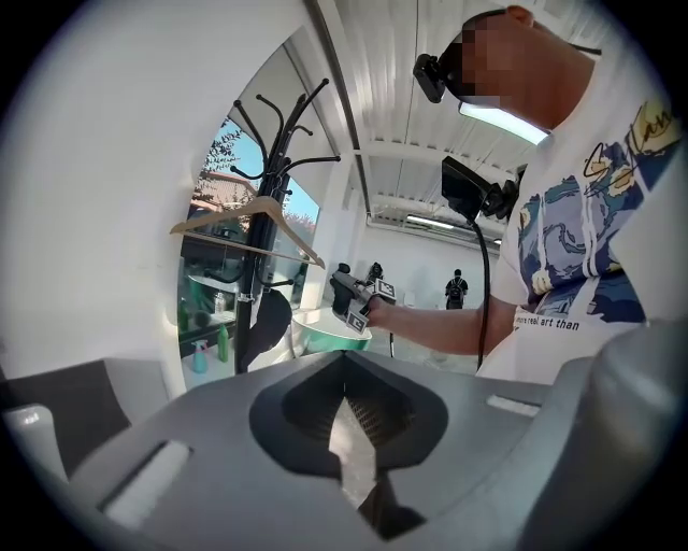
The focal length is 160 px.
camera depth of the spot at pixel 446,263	427.8 cm.
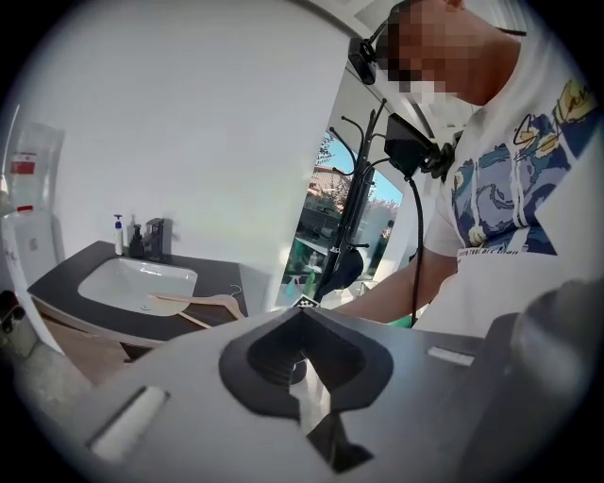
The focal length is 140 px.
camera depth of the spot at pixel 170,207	49.9 cm.
